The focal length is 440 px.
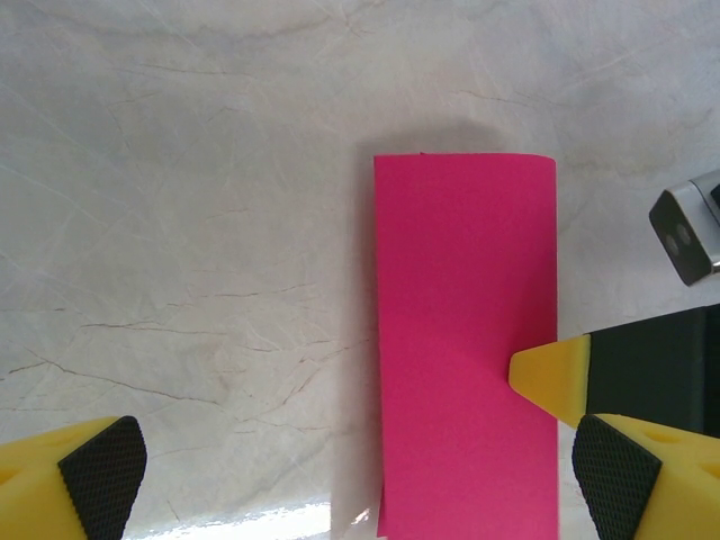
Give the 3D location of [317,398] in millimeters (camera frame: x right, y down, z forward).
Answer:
(-16, 56, 194)

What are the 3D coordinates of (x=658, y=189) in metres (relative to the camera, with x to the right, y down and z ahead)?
(0.247, -0.066, 0.354)

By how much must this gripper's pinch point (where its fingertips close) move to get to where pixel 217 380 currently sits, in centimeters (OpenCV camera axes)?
(-5.4, 0.8, 8.0)

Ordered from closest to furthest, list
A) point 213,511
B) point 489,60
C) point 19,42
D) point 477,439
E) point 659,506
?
1. point 659,506
2. point 19,42
3. point 213,511
4. point 477,439
5. point 489,60

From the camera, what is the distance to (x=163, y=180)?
0.543ft

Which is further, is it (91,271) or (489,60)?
(489,60)

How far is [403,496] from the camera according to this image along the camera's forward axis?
0.19m

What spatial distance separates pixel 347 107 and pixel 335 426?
14.7cm

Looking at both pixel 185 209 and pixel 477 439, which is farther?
pixel 477 439

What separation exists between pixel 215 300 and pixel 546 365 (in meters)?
0.13

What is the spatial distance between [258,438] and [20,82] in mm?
153

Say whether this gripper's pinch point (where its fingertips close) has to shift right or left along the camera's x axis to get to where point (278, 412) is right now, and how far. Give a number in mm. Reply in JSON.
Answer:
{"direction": "left", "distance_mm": 32}

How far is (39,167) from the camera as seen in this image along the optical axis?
0.15 m

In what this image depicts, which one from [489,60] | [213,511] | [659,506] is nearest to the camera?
[659,506]

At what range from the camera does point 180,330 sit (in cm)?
16.6

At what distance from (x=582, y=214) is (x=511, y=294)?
0.14 m

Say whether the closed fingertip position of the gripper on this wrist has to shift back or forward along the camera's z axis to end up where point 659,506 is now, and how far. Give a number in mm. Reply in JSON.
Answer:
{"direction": "back", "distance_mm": 24}

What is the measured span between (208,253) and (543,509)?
0.609 feet

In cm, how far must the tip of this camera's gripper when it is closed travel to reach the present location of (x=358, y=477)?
12.5

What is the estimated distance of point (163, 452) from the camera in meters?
0.16

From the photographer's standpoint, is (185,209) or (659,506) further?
(185,209)

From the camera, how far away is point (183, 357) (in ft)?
0.55

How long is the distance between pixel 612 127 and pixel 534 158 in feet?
0.57

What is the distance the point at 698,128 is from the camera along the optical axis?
394 mm

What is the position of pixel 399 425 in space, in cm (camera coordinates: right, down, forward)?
(2.0, 6.7, 19.1)

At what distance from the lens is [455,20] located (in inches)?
9.70

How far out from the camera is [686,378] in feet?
0.47
